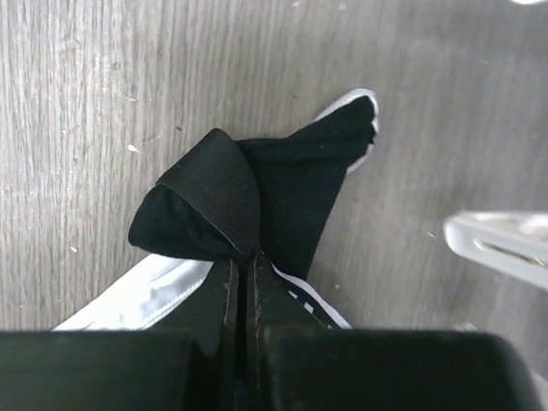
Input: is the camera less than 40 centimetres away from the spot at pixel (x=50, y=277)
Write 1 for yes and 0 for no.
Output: 1
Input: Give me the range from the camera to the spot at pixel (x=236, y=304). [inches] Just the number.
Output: 3.8
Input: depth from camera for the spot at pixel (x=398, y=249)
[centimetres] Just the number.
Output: 20.0
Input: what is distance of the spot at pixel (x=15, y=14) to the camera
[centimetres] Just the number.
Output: 14.0
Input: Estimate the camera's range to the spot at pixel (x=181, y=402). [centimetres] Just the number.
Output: 3.7
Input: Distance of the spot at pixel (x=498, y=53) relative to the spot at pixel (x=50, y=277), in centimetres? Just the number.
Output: 21.4
